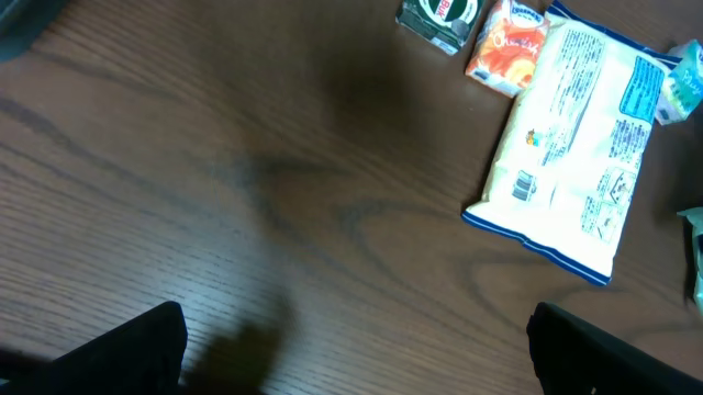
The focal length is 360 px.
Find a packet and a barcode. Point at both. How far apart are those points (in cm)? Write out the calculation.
Packet: pixel (511, 37), depth ~ 30.0 cm
Barcode: pixel (523, 188), depth ~ 29.5 cm
Gap in the image plane ~ 12.8 cm
Depth gap = 30.0 - 29.5 = 0.5 cm
Distance = sqrt(gap in the image plane**2 + depth gap**2) = sqrt(12.8**2 + 0.5**2) = 12.8 cm
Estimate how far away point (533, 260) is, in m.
0.33
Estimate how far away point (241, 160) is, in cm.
27.0
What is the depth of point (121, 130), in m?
0.25
